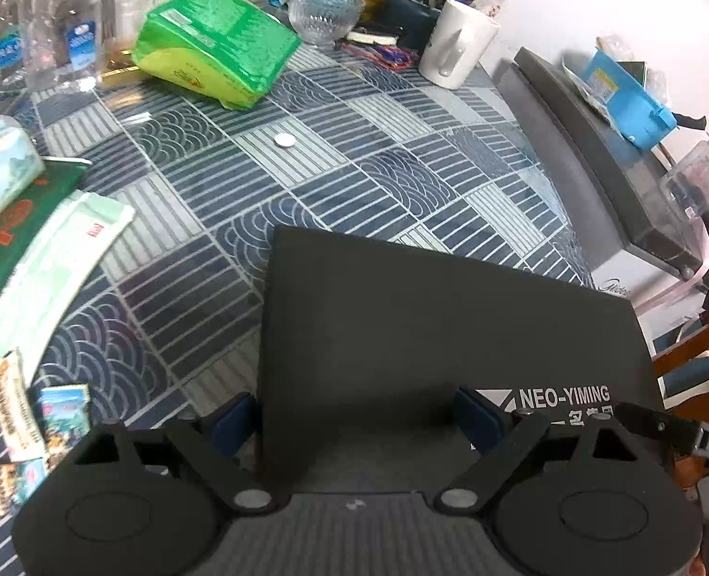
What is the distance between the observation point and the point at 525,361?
0.566 ft

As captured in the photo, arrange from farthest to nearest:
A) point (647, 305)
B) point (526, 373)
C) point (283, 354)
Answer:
point (647, 305), point (526, 373), point (283, 354)

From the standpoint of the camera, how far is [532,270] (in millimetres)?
290

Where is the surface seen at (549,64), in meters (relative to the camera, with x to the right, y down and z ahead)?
(0.420, -0.496, 0.568)

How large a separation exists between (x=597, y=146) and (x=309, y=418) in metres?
0.563

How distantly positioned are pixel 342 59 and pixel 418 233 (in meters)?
0.290

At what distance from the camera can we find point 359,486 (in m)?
0.121

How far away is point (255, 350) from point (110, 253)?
117 millimetres

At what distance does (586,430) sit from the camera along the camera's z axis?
7.4cm

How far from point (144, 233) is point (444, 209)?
9.15 inches

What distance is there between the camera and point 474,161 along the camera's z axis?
0.347 metres

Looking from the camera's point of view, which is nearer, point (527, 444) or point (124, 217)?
point (527, 444)

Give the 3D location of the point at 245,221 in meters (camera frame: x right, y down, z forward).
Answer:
(-0.072, -0.045, 0.226)

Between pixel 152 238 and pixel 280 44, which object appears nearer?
pixel 152 238

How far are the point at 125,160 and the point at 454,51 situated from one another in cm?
39.1

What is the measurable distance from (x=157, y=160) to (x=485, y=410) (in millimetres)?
271

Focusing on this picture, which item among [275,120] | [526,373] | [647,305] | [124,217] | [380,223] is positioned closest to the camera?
[526,373]

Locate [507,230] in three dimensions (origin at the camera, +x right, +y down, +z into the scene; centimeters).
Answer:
(14.2, -5.5, 30.6)

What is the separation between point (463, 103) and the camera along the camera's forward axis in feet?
1.381

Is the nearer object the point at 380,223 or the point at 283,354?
the point at 283,354

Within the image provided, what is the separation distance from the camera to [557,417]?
161 millimetres

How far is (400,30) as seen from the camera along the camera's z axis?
0.421 m

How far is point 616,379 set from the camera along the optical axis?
19.1 centimetres
